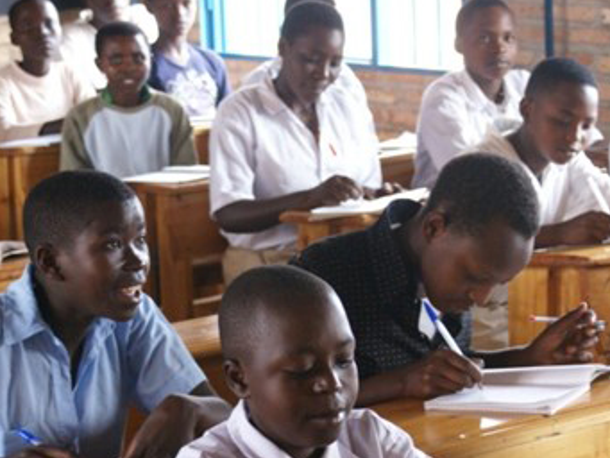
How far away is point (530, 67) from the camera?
7.55m

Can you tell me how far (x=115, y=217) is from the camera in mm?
2531

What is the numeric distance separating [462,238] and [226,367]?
0.77 metres

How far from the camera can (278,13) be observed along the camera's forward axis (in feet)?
30.7

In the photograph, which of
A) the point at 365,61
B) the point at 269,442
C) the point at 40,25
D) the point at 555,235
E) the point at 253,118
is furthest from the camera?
the point at 365,61

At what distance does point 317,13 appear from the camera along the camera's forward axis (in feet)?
16.6

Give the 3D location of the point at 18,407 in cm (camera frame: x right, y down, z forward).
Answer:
(-43, 26, 254)

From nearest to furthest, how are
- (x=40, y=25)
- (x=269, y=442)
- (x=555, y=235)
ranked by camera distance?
1. (x=269, y=442)
2. (x=555, y=235)
3. (x=40, y=25)

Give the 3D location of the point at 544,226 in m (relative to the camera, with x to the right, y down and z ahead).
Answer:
(0.60, -0.01, 4.32)

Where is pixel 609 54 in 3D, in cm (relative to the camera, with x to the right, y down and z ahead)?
(127, -73, 720)

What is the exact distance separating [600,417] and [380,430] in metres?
0.74

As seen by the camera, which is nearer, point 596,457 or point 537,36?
point 596,457

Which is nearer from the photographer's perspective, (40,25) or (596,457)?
(596,457)

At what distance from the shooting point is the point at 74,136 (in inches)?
234

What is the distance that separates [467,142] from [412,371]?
2.75m

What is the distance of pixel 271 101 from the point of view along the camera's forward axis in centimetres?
517

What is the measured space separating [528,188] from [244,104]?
2398mm

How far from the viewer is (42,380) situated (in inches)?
100

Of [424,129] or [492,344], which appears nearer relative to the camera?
[492,344]

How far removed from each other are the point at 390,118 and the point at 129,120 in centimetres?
268

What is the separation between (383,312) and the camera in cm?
294

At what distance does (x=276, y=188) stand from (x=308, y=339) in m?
3.18

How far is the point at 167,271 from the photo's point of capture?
18.2 ft
